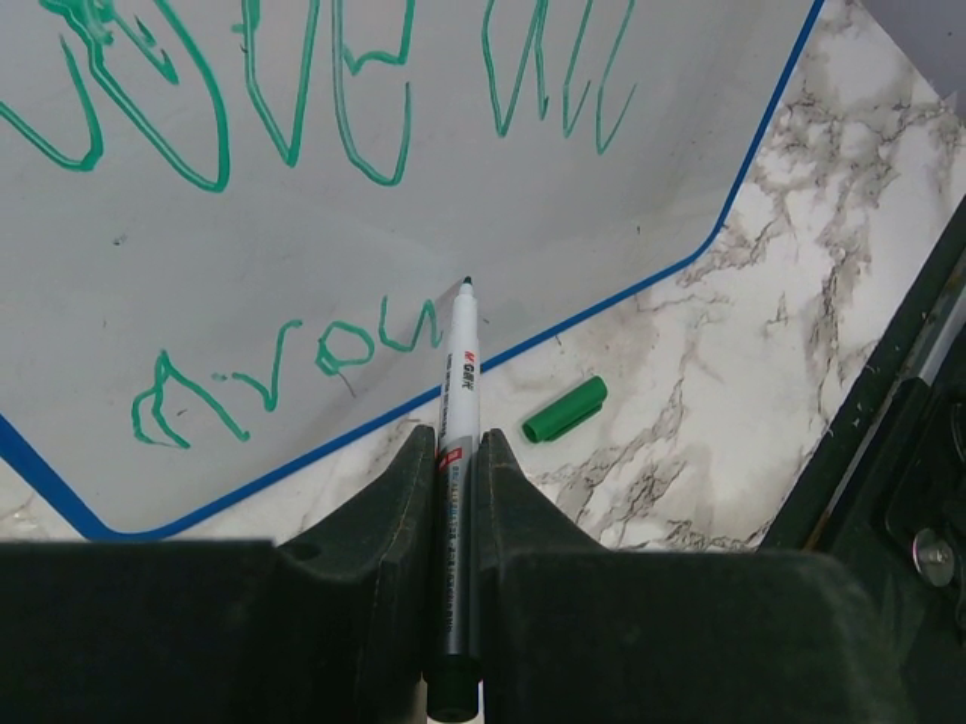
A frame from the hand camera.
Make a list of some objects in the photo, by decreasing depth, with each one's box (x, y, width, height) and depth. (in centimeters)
1. green marker cap: [522, 376, 86, 66]; 25.7 cm
2. whiteboard: [0, 0, 820, 538]; 13.9 cm
3. green marker cap: [426, 655, 54, 67]; 9.1 cm

